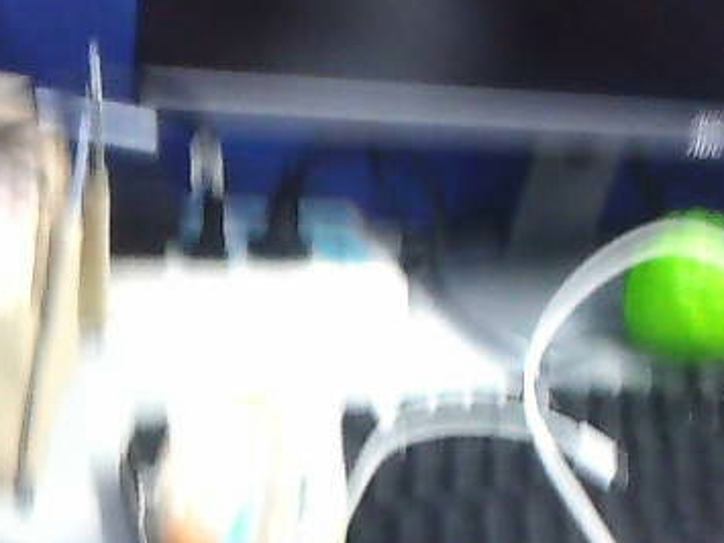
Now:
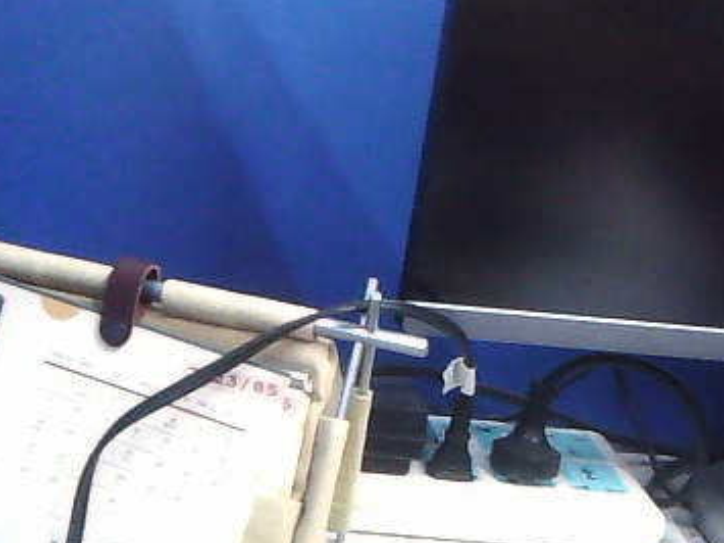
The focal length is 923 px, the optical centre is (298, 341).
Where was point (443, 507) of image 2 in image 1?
[200, 292]
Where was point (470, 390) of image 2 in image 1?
[218, 168]
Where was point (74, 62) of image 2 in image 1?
out of view
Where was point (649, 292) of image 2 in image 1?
[391, 70]
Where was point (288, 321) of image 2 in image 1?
[9, 106]
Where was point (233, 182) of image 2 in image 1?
out of view
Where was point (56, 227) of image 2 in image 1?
out of view
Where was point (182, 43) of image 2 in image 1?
out of view
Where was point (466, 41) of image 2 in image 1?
out of view
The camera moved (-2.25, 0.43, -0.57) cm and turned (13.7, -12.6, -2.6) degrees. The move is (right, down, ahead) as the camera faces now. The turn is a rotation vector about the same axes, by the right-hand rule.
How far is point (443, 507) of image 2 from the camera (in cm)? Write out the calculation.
Same point in image 1: (200, 292)
Lens distortion: small
Corrected for the turn = (200, 292) rotated by (-13.7, 12.6, 2.6) degrees = (402, 516)
Parallax in x = 402 - 443 = -41 px
Pixels from centre = 402 - 298 = 104 px
Depth = (focal length × move right - pixels from centre × move ahead) / parallax = (923 × (-2.25) - 104 × (-0.57)) / (-41) = (-2076.75 - (-59.28)) / (-41) = -2017.47 / (-41) = 49.2 cm
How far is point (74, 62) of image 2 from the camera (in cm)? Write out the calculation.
Same point in image 1: out of view, so can't triangulate
Depth by eye ≈ 53.0 cm
